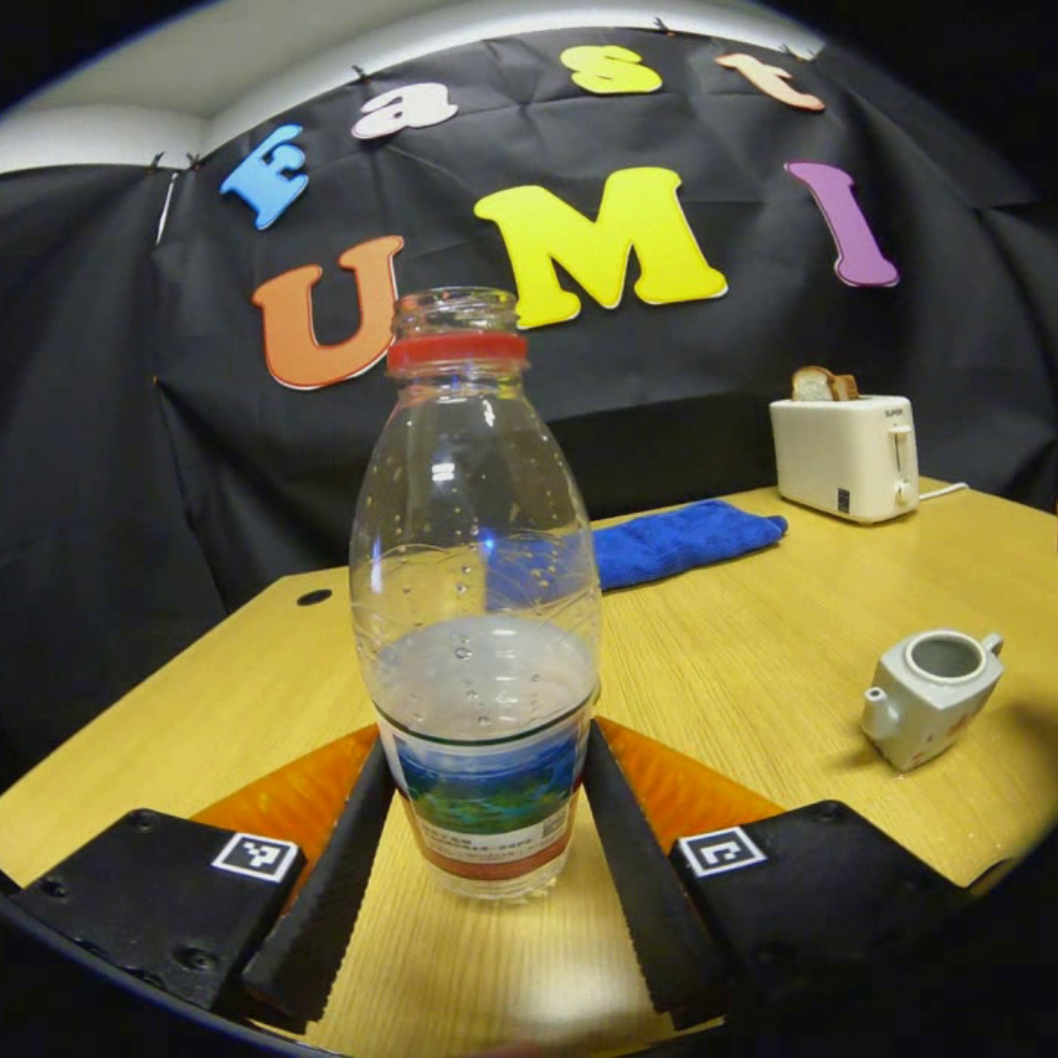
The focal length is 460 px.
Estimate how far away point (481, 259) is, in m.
0.592
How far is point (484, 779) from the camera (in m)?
0.096
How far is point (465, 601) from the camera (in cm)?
9.3
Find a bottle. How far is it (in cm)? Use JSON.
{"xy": [473, 585], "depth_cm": 9.2}
